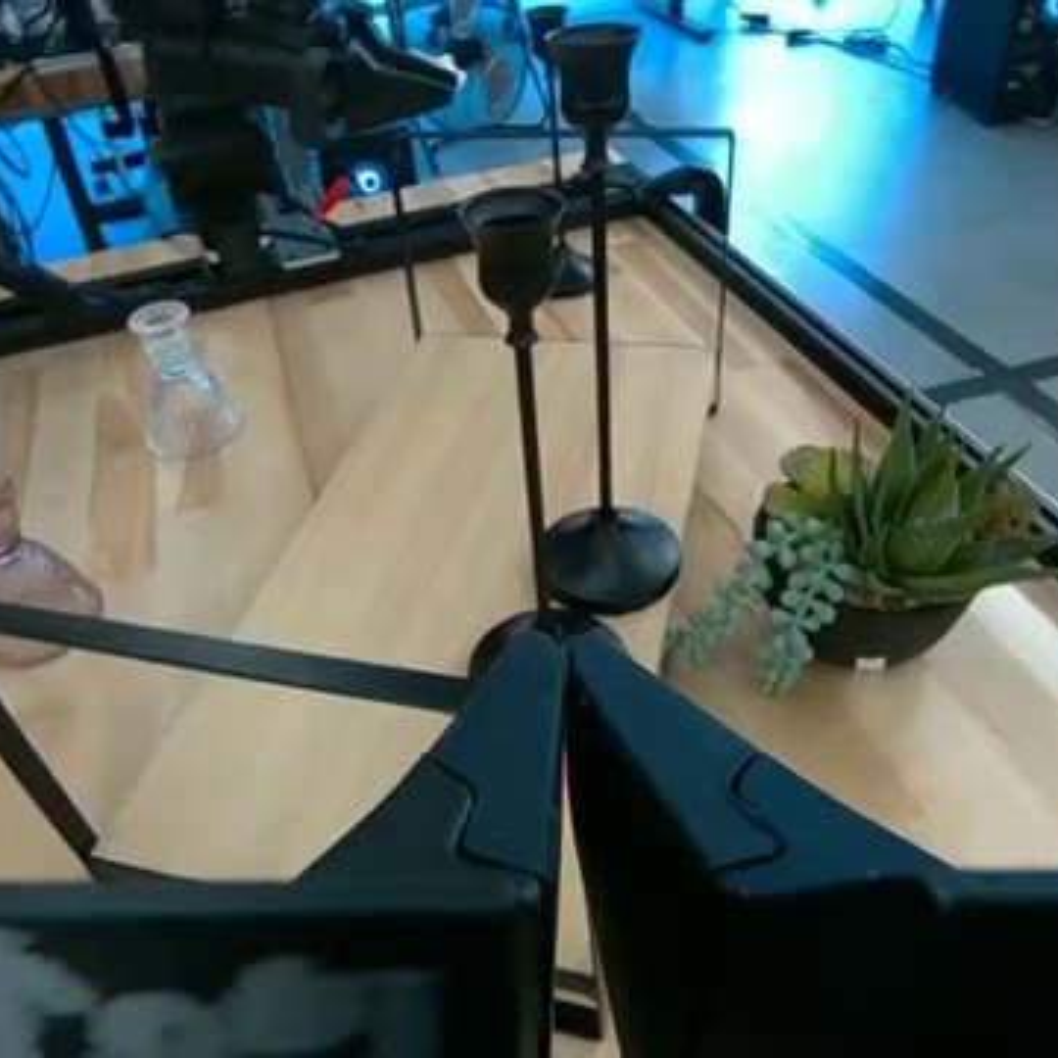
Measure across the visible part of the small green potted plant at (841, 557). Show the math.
Actual size: about 14.6 cm
Opposite edges: (703, 605), (1029, 494)
Size in pixels = sqrt((1029 - 703)^2 + (605 - 494)^2) = 344 px
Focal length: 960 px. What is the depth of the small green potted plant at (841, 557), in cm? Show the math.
Distance = focal length * actual size / size in pixels = 960 * 14.6 / 344 = 40.7 cm
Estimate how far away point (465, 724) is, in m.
0.081
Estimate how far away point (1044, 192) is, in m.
2.768
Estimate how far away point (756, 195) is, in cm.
294.1
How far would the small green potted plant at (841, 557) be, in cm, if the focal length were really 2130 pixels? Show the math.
Distance = focal length * actual size / size in pixels = 2130 * 14.6 / 344 = 90.4 cm
